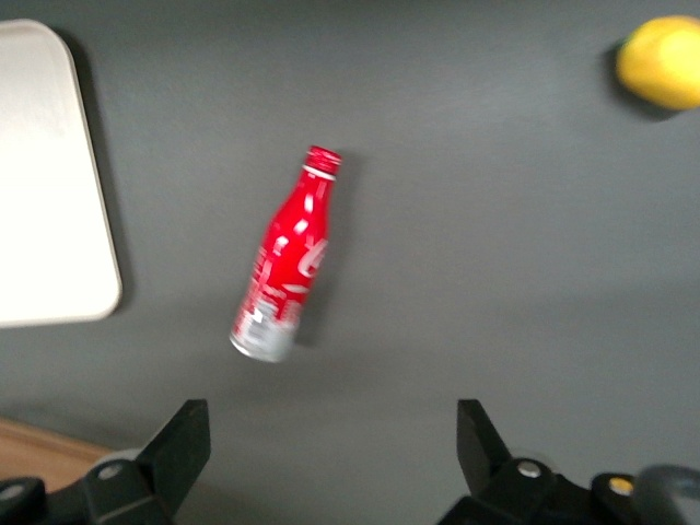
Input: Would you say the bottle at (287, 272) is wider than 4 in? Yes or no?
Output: no
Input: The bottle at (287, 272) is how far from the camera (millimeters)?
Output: about 342 mm
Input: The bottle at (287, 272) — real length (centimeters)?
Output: about 18.7 cm
